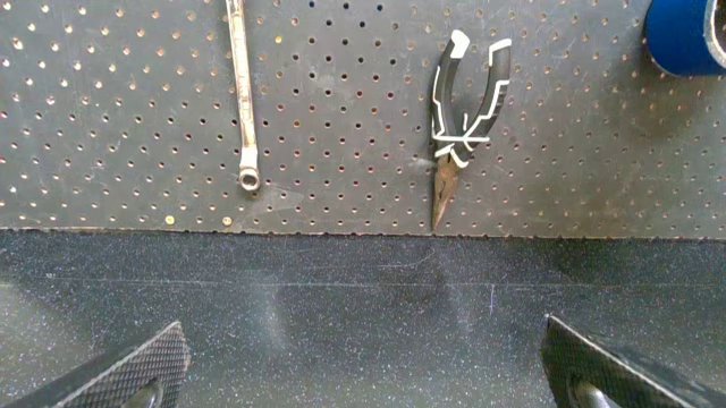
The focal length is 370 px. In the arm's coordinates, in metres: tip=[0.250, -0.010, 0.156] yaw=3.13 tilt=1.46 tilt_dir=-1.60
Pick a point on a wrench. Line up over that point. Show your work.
Wrench: pixel (239, 95)
Spot straight below the gripper: below the picture
Gap right in the picture ≈ -0.106 m
Gap up in the picture ≈ 0.225 m
Picture right, in the arm's axes = (cos(yaw), sin(yaw)) = (cos(3.13), sin(3.13)) = (-1.000, 0.012)
Picture up, in the arm's axes = (-sin(yaw), cos(yaw)) = (-0.012, -1.000)
Move = gap right · picture right + gap up · picture up = -0.106 · (-1.000, 0.012) + 0.225 · (-0.012, -1.000) = (0.103, -0.226) m
Goal = tip + move = (0.250, -0.010) + (0.103, -0.226) = (0.353, -0.236) m
Distance to move = √(0.103² + (-0.226)²) = 0.248 m
Lined up before moving (within 0.02 m)? 0.248 ≥ 0.02, so no
